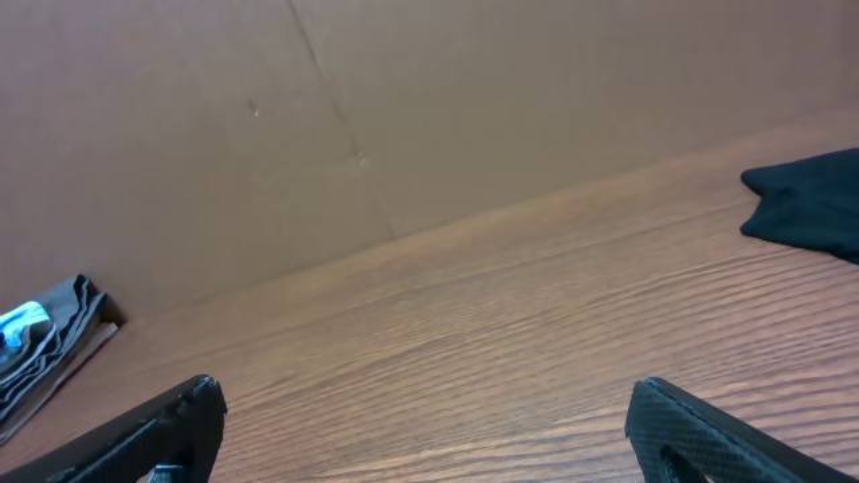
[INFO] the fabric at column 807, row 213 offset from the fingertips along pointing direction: 28.6 cm.
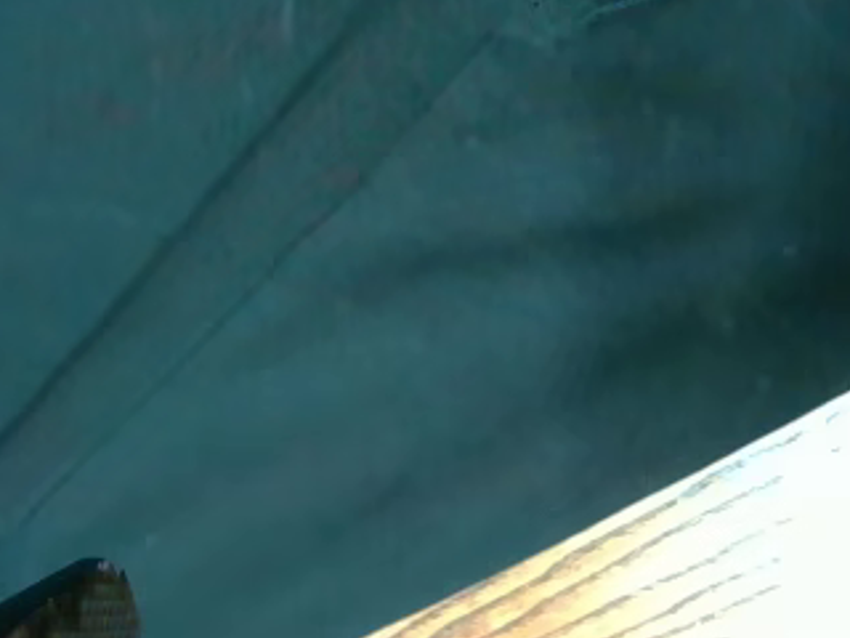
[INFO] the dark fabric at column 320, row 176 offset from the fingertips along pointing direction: 14.6 cm.
